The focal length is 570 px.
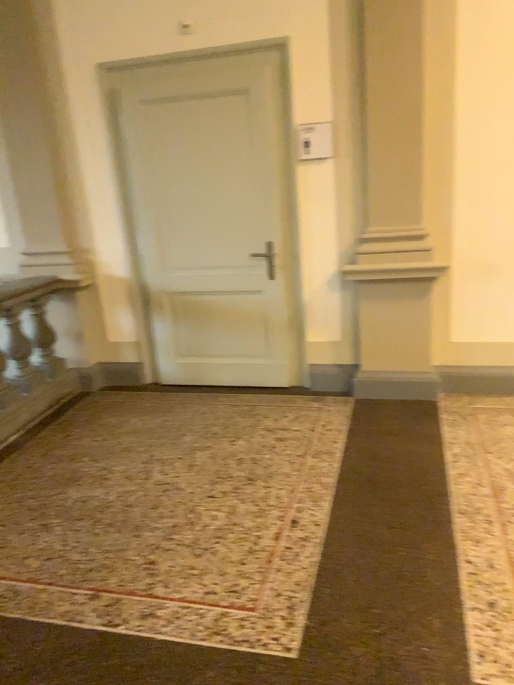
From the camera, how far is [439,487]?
2.73 meters

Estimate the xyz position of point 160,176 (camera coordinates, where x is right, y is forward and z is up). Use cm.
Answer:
(-65, 388, 109)

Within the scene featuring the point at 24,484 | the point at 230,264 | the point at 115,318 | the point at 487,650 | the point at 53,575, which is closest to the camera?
the point at 487,650

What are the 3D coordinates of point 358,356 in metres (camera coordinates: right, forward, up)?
(0.70, 3.85, -0.14)

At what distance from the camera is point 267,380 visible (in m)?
4.17

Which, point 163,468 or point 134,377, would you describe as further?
point 134,377

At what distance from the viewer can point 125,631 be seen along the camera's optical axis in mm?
2016

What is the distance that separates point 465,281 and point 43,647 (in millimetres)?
3058

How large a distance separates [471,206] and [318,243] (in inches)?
38.4

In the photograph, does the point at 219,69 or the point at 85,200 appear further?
the point at 85,200

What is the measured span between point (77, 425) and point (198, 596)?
6.35ft

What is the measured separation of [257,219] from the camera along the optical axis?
3.83m

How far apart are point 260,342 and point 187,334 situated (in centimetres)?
55

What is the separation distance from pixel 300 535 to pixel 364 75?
2.62 metres

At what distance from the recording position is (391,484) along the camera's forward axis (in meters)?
2.79

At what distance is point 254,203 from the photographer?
3795 millimetres

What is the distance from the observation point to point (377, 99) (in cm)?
340

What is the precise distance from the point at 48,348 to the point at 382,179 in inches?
107

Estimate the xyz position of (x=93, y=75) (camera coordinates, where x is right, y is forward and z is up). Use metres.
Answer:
(-1.09, 3.82, 1.75)

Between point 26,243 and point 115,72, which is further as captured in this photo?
point 26,243

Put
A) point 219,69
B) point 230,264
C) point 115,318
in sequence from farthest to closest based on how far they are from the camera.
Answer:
point 115,318 → point 230,264 → point 219,69

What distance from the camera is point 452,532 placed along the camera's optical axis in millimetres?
2402

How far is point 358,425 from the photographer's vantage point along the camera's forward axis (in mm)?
3447
